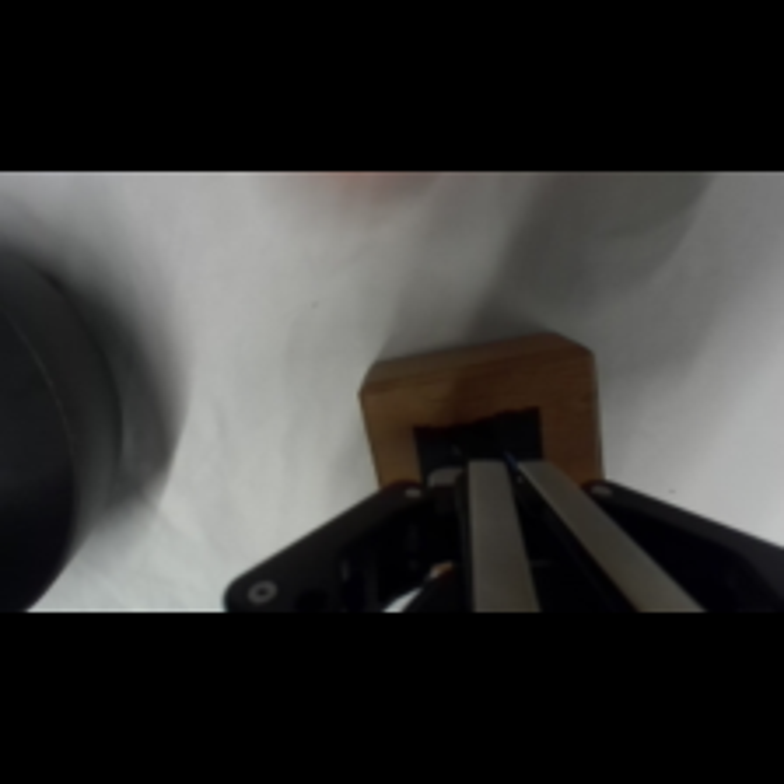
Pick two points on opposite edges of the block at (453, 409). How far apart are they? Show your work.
Real size ≈ 7.9 cm
Endpoints: (362, 411), (596, 407)
Apparent size = √((596 − 362)² + (411 − 407)²) = 234 px
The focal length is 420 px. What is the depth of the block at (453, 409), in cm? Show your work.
Distance from the camera = focal length × real size ÷ apparent size = 420 × 7.9 ÷ 234 = 14.2 cm
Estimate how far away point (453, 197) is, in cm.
16.6
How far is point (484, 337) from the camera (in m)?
0.180
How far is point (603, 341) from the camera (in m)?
0.179
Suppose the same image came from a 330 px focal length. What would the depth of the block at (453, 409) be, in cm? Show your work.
Distance from the camera = focal length × real size ÷ apparent size = 330 × 7.9 ÷ 234 = 11.1 cm
